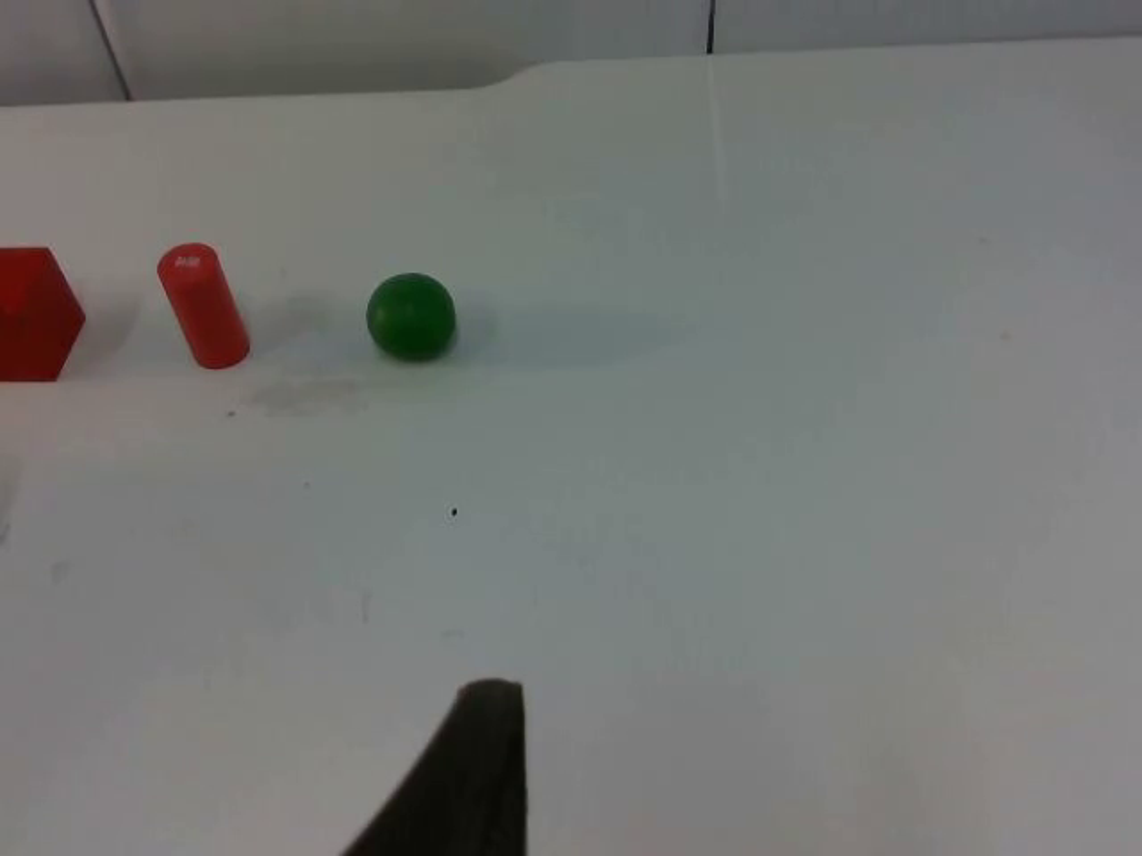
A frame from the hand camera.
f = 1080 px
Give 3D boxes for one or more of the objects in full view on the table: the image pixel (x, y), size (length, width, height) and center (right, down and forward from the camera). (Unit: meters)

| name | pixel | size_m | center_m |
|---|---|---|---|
| green ball | [411, 316] | [0.040, 0.030, 0.039] | [-0.078, -0.050, 0.541] |

